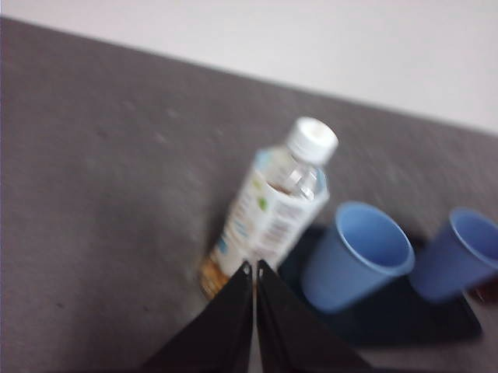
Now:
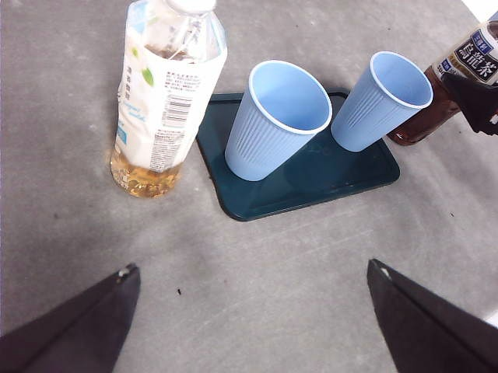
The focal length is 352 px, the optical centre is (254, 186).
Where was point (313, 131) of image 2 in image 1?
[393, 273]
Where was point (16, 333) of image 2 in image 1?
on the gripper
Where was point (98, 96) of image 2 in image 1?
[202, 212]
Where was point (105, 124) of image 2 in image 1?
[203, 236]
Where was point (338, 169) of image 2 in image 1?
[414, 320]
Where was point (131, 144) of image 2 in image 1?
[229, 256]
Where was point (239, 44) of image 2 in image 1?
hidden
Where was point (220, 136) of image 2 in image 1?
[299, 263]
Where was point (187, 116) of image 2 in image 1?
[285, 240]
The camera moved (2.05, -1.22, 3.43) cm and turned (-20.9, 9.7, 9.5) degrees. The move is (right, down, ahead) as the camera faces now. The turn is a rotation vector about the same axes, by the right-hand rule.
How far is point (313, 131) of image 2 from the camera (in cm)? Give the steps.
Match in image 1: (393, 273)
Lens distortion: small
Without the rotation = (393, 273) rotated by (20.9, -9.7, -9.5) degrees = (328, 124)
Parallax in x = 328 − 313 = 15 px
Pixels from centre = 328 − 254 = 74 px
Depth = (focal length × move right − pixels from centre × move ahead) ÷ parallax = (352 × 2.05 − 74 × 3.43) ÷ 15 = (721.6 − 253.82) ÷ 15 = 467.78 ÷ 15 = 31.2 cm
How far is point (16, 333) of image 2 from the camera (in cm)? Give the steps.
Match in image 1: it moves with the camera, so can't triangulate
Depth ≈ 7.9 cm
